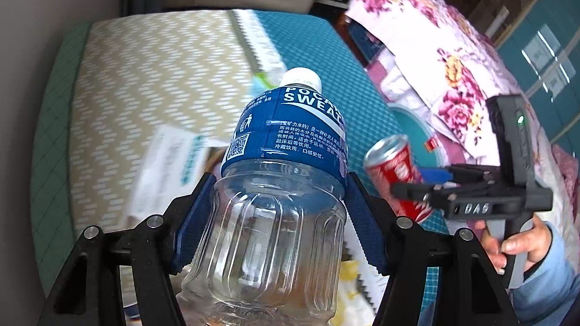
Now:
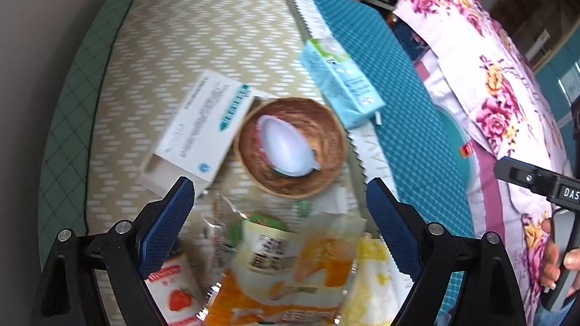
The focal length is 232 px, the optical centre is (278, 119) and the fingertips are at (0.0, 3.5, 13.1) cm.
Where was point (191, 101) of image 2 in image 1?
[153, 160]
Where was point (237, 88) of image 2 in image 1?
[192, 141]
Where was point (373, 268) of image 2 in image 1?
[343, 287]
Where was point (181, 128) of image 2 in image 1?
[148, 188]
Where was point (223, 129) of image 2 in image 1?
[185, 184]
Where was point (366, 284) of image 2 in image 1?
[340, 299]
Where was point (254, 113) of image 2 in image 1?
[211, 163]
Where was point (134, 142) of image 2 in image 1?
[109, 203]
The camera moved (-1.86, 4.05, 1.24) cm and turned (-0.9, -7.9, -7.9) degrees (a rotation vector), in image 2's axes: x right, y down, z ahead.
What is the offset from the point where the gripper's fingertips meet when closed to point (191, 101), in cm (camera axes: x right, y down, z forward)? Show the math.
In image 1: (153, 160)
Lens distortion: too large to triangulate
Depth: about 21.6 cm
Right of the camera: about -8.5 cm
Down from the camera: about -1.7 cm
Offset = (right, down, depth) - fingertips = (-8.5, -1.7, 21.6) - (0.0, 3.5, 13.1) = (-8.5, -5.2, 8.5) cm
Between the fingers? no
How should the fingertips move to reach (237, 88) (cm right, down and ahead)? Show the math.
In image 1: (192, 141)
Lens distortion: small
With the camera's turn undone = (192, 141) rotated by (0.9, 7.9, 7.9) degrees = (225, 127)
Shift in y = 127 - 88 = 39 px
Pixels from centre = 127 - 119 = 8 px
Depth = (focal length * move down - pixels from centre * move ahead) / shift = (232 * 4.05 - 8 * 1.24) / 39 = (939.6 - 9.92) / 39 = 929.68 / 39 = 23.8 cm
Right of the camera = (x - centre x) * depth / focal length = (237 - 278) * 23.8 / 232 = -4.2 cm
Down from the camera = (y - centre y) * depth / focal length = (88 - 119) * 23.8 / 232 = -3.2 cm
Offset = (right, down, depth) - fingertips = (-4.2, -3.2, 23.8) - (0.0, 3.5, 13.1) = (-4.2, -6.7, 10.7) cm
Between the fingers? no
